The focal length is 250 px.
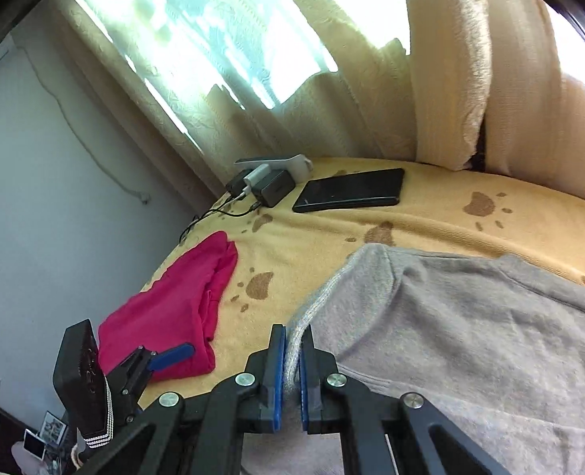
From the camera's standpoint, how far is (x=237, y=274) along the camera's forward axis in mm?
339

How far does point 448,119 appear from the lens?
0.192m

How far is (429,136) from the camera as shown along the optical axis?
24.0cm

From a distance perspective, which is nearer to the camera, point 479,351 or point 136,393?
point 479,351

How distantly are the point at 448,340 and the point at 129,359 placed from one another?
311 mm

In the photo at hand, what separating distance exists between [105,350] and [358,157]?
0.634 metres

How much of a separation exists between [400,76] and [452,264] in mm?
223

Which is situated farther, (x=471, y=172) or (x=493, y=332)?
(x=471, y=172)

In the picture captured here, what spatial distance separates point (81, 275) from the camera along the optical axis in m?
0.813

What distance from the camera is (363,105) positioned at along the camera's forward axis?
11.51 inches

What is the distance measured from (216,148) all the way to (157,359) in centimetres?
53.8

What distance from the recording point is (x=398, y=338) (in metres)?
0.149

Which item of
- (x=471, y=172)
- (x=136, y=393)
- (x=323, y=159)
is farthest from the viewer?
(x=323, y=159)

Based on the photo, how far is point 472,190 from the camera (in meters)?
0.231

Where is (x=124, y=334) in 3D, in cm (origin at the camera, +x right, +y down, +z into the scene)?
(-33.9, 18.3, 38.0)

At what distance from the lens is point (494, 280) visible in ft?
0.481

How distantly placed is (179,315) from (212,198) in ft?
2.416

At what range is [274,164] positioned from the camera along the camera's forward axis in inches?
17.42

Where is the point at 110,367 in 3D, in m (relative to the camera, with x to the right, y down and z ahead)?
(-0.347, 0.231, 0.320)

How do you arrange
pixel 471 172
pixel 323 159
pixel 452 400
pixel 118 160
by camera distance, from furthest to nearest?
1. pixel 118 160
2. pixel 323 159
3. pixel 471 172
4. pixel 452 400

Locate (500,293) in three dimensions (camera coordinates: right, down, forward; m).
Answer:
(0.162, 0.037, 0.137)

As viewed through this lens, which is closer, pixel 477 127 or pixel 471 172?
pixel 477 127

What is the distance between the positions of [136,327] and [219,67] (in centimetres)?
53.1
